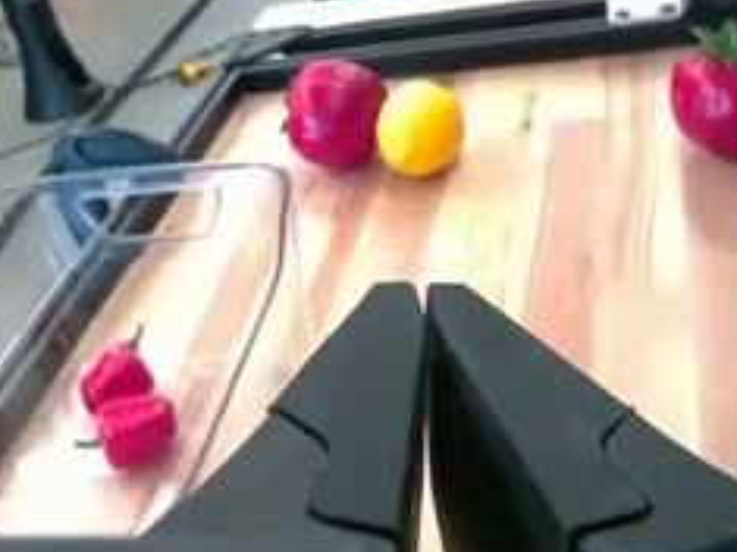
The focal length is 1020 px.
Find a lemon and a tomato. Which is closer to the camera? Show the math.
Lemon: pixel (424, 108), depth ≈ 60.6 cm
Tomato: pixel (722, 76), depth ≈ 53.2 cm
Compare the depths: 53.2 < 60.6
Closer: tomato
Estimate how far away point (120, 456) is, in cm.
44.6
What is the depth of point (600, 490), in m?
0.063
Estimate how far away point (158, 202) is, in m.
0.649
